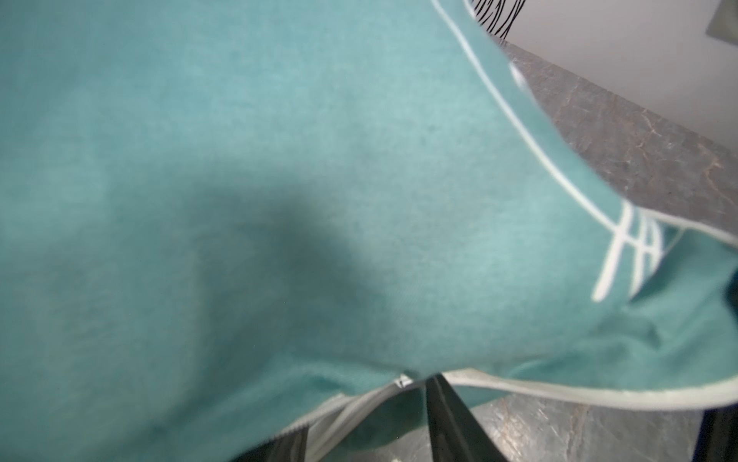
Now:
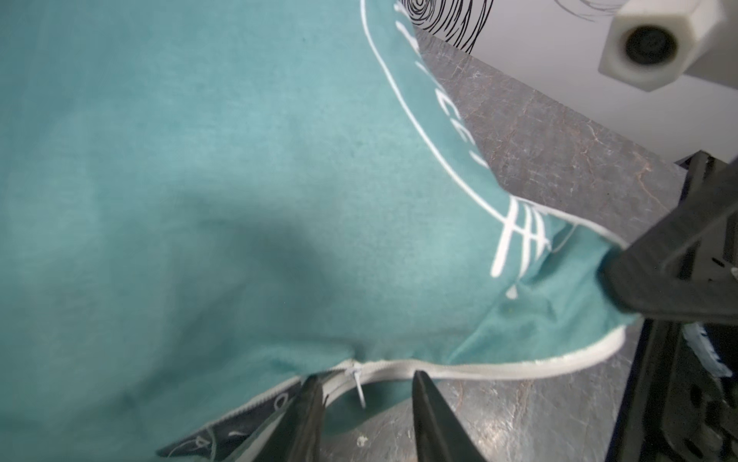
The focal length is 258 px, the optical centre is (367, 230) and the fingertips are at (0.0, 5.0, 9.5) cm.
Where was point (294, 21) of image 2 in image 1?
out of view
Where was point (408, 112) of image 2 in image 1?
[492, 88]
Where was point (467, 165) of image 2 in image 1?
[567, 157]
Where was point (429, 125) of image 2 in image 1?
[516, 105]
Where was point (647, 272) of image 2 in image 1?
out of view
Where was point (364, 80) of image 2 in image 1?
[435, 48]
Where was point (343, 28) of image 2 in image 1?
out of view
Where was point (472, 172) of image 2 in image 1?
[574, 166]
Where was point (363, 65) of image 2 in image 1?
[432, 29]
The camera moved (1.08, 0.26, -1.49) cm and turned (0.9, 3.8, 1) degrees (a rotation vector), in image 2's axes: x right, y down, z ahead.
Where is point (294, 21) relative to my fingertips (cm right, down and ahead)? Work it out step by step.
Same point in image 1: out of view, so can't triangulate
Depth by eye ≈ 7.7 cm
Right of the camera ≈ -2.2 cm
Down from the camera ≈ -5.9 cm
From the fingertips = (right, down, depth) − fingertips = (-2.2, -5.9, 7.7) − (0.0, 5.0, 9.5) = (-2.2, -10.9, -1.8) cm
Between the fingers? no
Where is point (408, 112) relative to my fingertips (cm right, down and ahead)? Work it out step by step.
Same point in image 1: (492, 88)
Lens distortion: small
Without the rotation = (492, 88) rotated by (-0.9, -3.8, -1) degrees = (468, 95)
Disparity in x = 468 − 408 = 60 px
Pixels from centre = 468 − 367 = 101 px
Depth = (focal length × move right − pixels from centre × move ahead) / disparity = (258 × 1.08 − 101 × (-1.49)) / 60 = (278.64 − (-150.49)) / 60 = 429.13 / 60 = 7.2 cm
Right of the camera ≈ 1.2 cm
Down from the camera ≈ -3.1 cm
From the fingertips = (right, down, depth) − fingertips = (1.2, -3.1, 7.2) − (0.0, 5.0, 9.5) = (1.2, -8.1, -2.3) cm
Between the fingers? no
